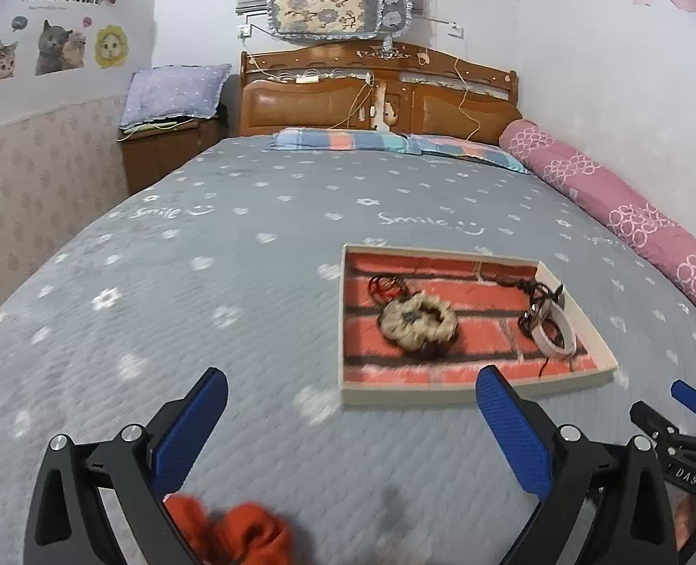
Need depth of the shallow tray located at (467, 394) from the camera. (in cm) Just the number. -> 24.1
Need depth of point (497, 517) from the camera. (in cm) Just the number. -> 16.0
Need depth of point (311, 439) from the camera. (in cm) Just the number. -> 22.5
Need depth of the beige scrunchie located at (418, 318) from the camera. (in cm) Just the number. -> 29.9
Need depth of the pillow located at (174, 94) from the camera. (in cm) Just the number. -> 126.9
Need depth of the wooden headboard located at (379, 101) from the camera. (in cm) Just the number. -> 154.2
